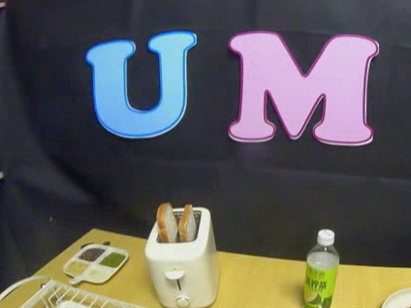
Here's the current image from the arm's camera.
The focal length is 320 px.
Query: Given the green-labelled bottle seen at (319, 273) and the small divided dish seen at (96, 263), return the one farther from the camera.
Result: The small divided dish.
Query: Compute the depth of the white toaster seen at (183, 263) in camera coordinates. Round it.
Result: 0.54 m.
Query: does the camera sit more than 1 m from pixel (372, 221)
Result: No.
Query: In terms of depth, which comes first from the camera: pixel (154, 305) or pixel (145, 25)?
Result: Pixel (154, 305).
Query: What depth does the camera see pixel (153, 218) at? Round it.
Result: 0.90 m.
